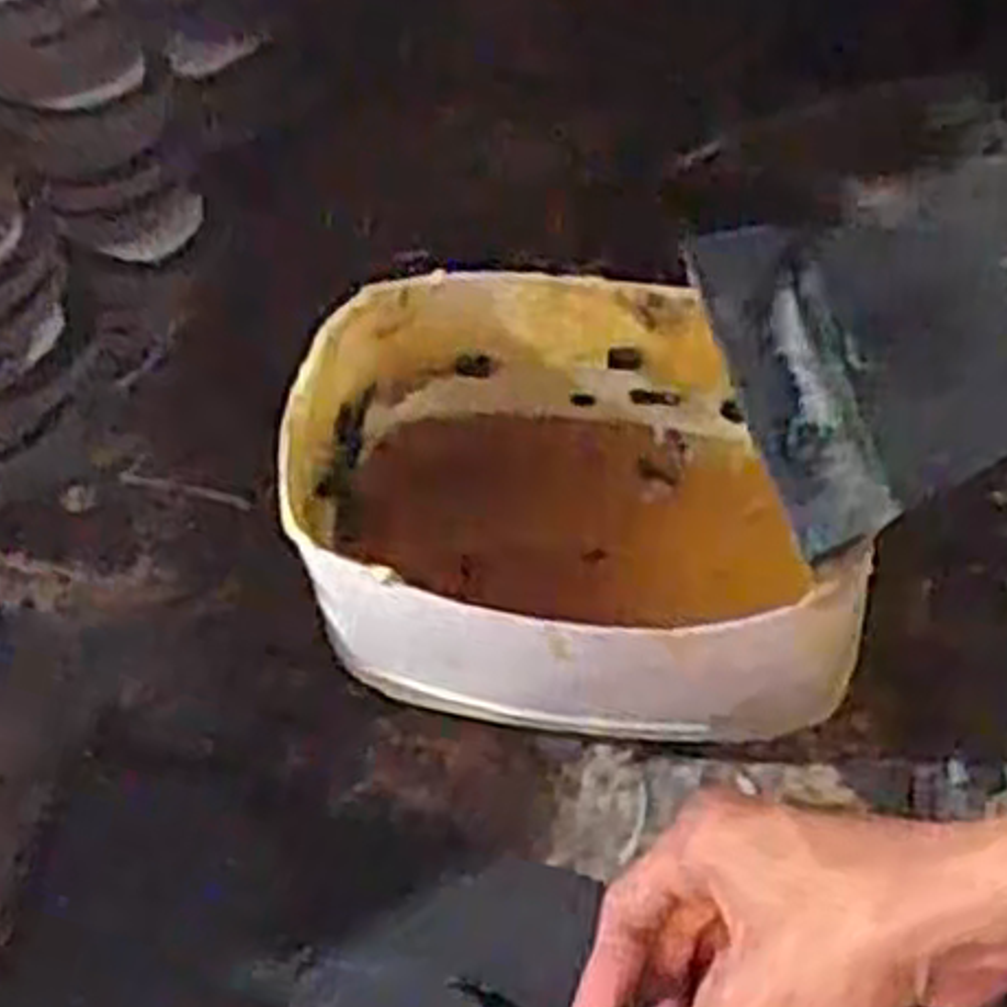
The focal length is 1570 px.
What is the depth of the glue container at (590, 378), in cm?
54.8
